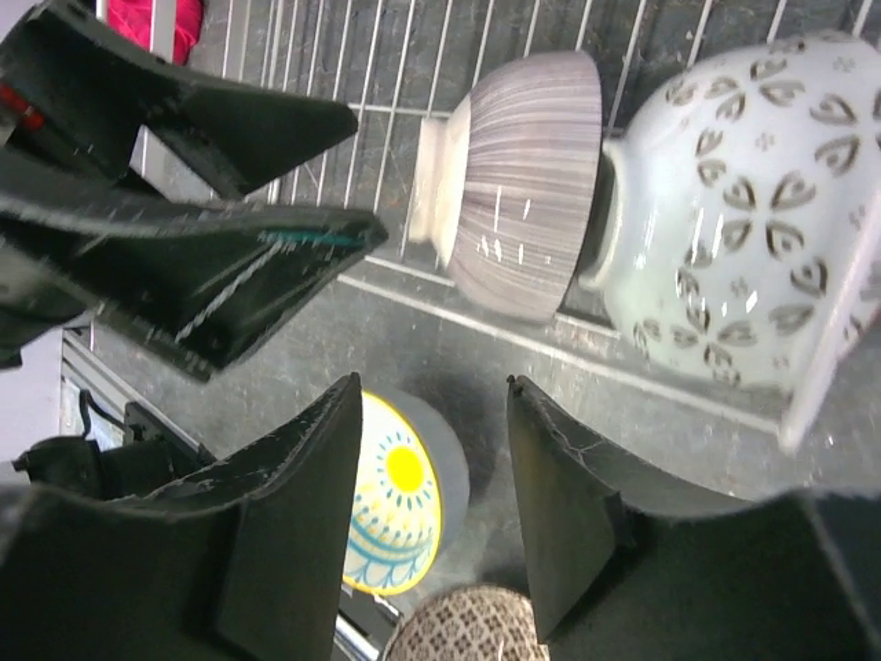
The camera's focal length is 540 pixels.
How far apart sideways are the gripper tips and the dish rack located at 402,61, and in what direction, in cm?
2.3 to the left
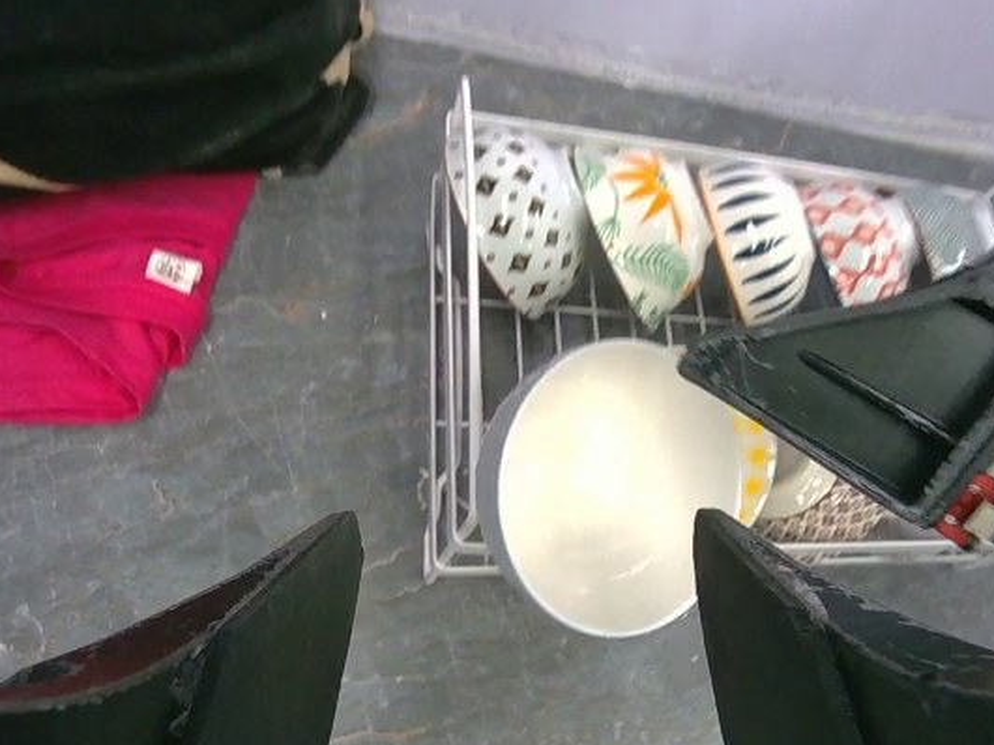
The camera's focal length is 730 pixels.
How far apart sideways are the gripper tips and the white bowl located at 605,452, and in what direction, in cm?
3.3 to the right
